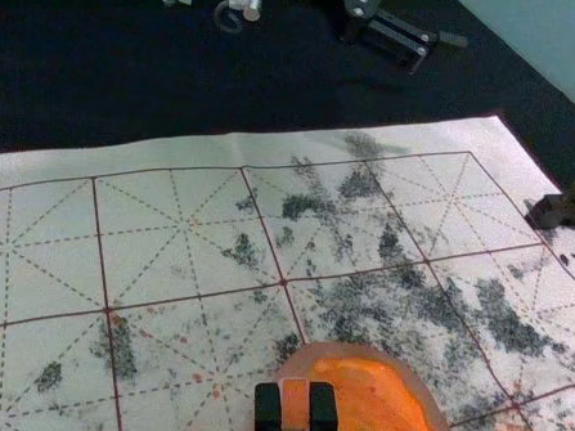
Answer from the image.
Query: Is it the case that the point seen at 295,408 lies farther from the camera than the point at 112,315?
Result: no
Query: How far from the camera would you say the point at 53,396 is (m)?
Result: 0.225 m
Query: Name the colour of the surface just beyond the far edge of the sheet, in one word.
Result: Black
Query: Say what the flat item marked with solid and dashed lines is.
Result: It is a white sheet with a grid pattern on it.
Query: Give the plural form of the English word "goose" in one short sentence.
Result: The plural of "goose" is "geese".
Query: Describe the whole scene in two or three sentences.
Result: A white sheet printed with reddish-brown grid lines and dashed diagonals lies on a black surface, with dark grey smudges scattered over it. A rounded orange item with a paler rim sits at the bottom of the view, next to a small dark part with an orange middle. Some metal and dark hardware pieces are visible near the top and right edges.
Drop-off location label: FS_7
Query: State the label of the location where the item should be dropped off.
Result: FS_7
